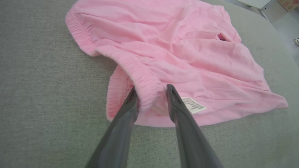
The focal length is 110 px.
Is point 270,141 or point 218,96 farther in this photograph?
point 270,141

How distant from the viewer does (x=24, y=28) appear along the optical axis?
13.9 cm

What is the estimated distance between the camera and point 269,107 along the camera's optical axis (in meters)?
0.20

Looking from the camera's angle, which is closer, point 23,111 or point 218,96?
point 23,111

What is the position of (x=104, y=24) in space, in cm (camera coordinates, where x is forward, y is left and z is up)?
(14.4, 5.7, 7.0)

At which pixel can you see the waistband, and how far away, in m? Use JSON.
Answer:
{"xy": [140, 69], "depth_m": 0.106}

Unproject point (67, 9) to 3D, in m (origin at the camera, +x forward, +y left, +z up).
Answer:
(0.166, 0.123, 0.106)

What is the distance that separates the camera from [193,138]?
0.199 feet

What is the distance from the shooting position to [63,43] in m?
0.14

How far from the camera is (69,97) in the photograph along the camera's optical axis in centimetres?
12.8

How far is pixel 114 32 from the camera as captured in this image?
0.492ft

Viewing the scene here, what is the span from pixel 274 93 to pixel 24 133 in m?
0.43

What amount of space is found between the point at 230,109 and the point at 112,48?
203 millimetres

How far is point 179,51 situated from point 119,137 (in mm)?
149

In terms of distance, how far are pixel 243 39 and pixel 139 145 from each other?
0.34m

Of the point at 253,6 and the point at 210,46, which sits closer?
the point at 210,46

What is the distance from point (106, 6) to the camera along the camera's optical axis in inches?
5.94

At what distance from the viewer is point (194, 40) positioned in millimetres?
189
